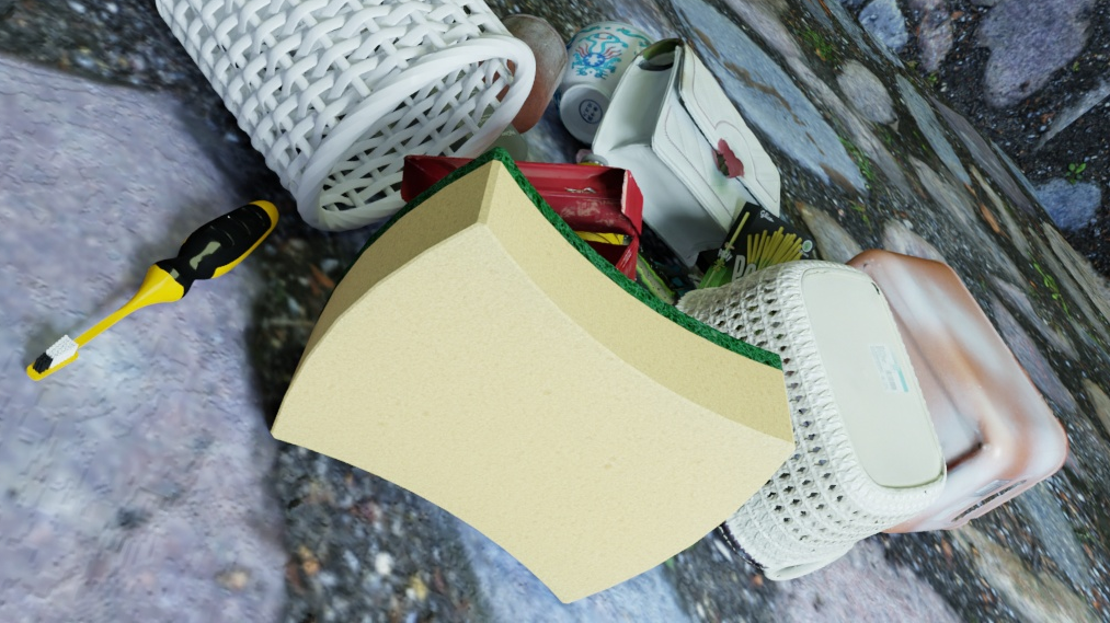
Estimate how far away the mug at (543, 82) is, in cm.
96.3
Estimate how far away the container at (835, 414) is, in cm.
82.0
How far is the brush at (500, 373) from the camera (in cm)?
58.1
